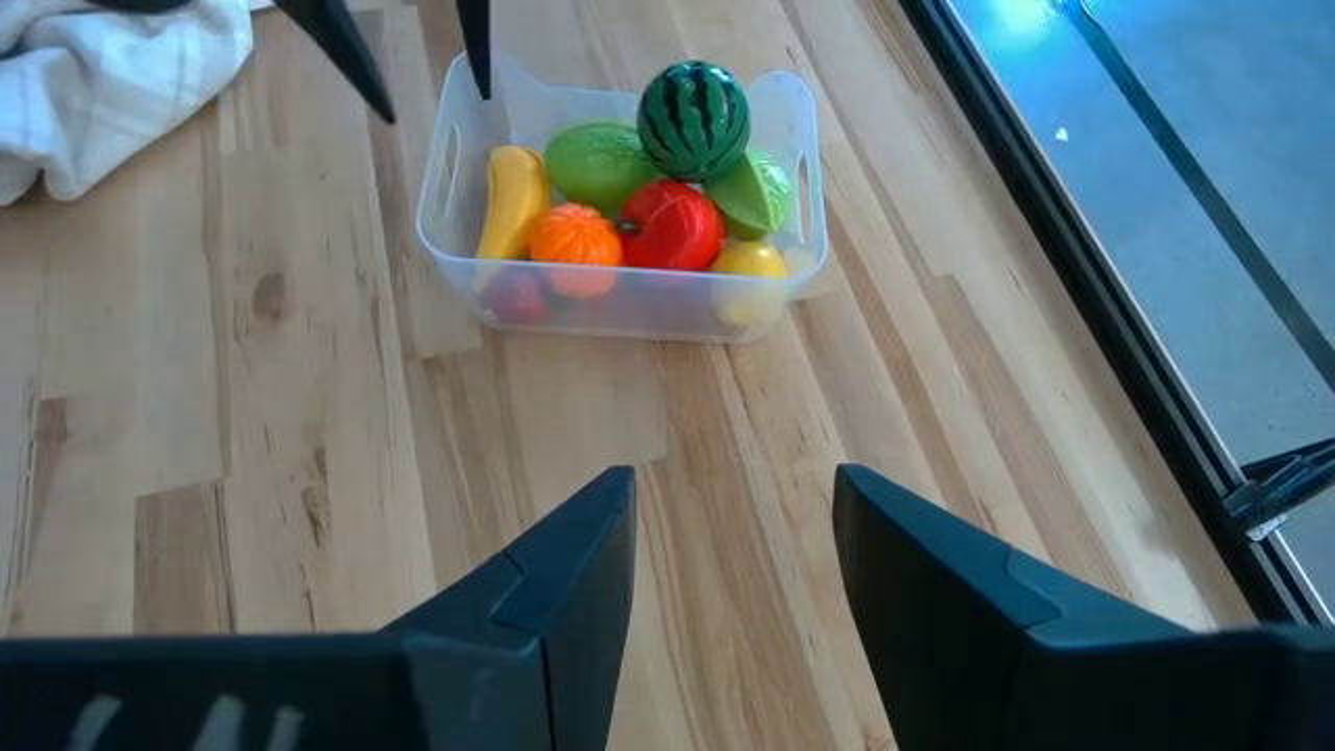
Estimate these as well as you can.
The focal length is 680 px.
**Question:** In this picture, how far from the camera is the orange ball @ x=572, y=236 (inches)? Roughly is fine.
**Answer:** Close to 14 inches.

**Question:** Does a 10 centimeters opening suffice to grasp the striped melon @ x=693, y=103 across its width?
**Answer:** Yes.

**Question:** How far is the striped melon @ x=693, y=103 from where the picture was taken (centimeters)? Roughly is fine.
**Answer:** The striped melon @ x=693, y=103 sits about 35 centimeters away.

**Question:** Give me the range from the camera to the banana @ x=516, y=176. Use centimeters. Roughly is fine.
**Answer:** Estimated at 38 centimeters.

